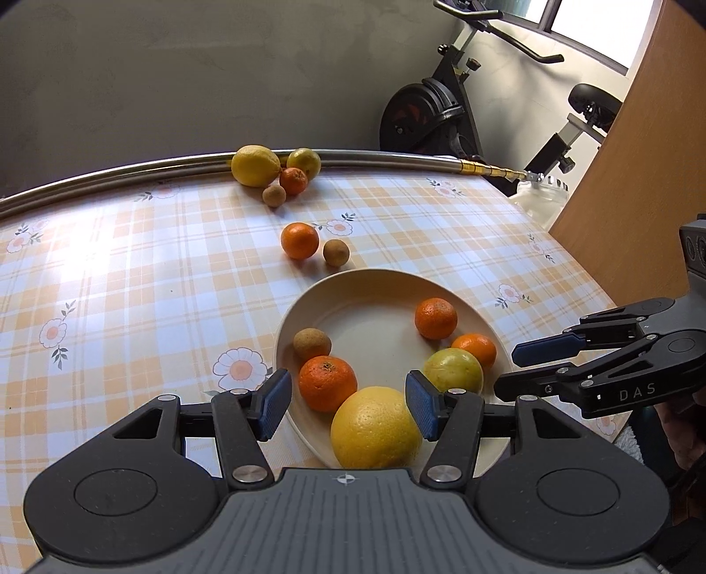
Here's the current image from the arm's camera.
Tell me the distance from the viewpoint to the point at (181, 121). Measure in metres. ~1.094 m
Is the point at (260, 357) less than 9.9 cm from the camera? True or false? false
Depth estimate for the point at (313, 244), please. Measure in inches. ~12.3 in
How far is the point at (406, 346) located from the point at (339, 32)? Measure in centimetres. ~140.0 cm
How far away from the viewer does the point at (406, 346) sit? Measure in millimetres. ~276 mm
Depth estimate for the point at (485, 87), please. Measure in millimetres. ~1147 mm
